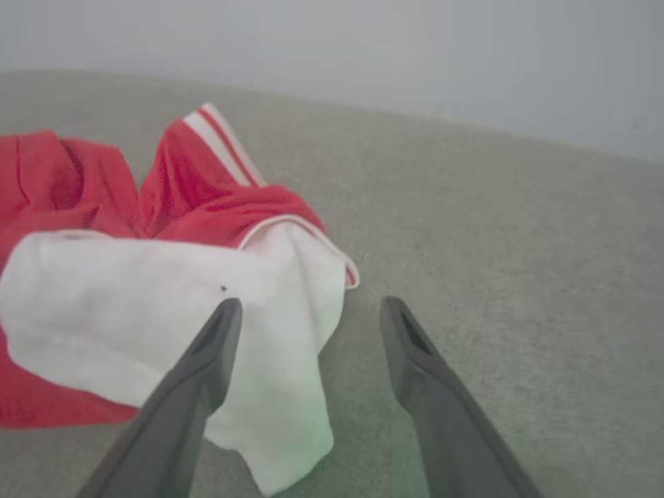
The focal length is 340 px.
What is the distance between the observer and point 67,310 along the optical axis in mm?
100

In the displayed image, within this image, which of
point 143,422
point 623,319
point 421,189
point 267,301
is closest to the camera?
point 143,422

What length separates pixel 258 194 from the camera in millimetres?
162

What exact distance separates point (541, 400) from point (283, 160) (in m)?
0.214

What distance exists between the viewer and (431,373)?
0.266ft

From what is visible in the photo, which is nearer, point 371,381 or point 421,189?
point 371,381

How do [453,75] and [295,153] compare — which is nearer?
[295,153]

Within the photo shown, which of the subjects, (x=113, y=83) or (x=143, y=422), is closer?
(x=143, y=422)

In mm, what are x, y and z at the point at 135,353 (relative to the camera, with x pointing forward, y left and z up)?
(111, 67, -36)

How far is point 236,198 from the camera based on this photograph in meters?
0.158

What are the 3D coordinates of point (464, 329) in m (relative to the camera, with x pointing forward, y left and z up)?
(0.179, -0.067, -0.041)

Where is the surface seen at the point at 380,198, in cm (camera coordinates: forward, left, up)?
(23.5, -3.3, 3.4)

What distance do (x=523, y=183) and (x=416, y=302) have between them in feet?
0.449

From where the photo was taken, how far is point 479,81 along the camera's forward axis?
43.0cm

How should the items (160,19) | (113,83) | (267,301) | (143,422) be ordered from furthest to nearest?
(160,19) > (113,83) > (267,301) > (143,422)

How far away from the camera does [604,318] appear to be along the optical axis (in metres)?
0.187

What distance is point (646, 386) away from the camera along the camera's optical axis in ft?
0.543

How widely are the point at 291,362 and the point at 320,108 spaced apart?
263 mm

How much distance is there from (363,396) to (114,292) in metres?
0.113

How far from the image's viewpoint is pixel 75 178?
0.514 ft

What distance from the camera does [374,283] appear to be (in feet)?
0.631

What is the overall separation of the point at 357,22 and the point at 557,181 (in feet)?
1.000

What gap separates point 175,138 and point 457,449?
0.160 m
